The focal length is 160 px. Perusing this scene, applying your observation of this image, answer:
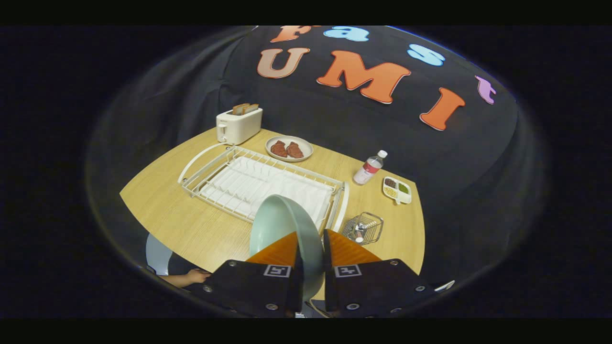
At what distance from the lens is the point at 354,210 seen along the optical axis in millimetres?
522

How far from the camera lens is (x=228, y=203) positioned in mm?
401

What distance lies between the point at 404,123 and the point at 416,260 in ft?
2.185

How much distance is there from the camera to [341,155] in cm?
74.3

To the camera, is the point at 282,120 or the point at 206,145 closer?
the point at 206,145

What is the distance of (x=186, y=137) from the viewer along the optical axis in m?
0.770

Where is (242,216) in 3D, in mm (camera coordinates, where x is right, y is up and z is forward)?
(-189, -120, 391)

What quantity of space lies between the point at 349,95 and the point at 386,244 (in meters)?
0.688

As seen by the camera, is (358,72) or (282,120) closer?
(358,72)

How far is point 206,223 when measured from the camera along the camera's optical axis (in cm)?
33.7

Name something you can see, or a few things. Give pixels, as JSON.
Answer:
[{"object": "pale green round plate", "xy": [282, 224]}, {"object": "light wooden table", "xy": [177, 220]}]

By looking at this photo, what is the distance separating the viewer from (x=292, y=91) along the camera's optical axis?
625 mm

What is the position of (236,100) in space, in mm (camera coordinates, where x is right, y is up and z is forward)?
(-428, 518, 729)

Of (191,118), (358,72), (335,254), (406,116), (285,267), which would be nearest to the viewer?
(285,267)

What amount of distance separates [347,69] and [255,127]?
50.6cm

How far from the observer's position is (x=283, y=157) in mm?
601

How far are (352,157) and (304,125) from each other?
0.310m

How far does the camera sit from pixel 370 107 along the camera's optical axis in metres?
0.581
